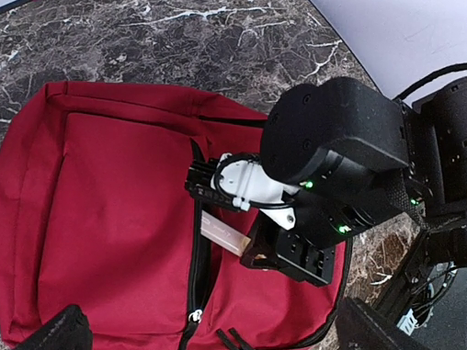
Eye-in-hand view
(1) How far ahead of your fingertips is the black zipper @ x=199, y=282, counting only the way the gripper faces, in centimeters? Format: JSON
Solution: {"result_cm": 15.2}
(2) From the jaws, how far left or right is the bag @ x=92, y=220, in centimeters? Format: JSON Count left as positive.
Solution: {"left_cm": 11.7}
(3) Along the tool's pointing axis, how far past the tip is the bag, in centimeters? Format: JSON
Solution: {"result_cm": 17.6}
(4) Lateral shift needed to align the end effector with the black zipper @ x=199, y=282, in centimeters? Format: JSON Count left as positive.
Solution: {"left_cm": 1.2}
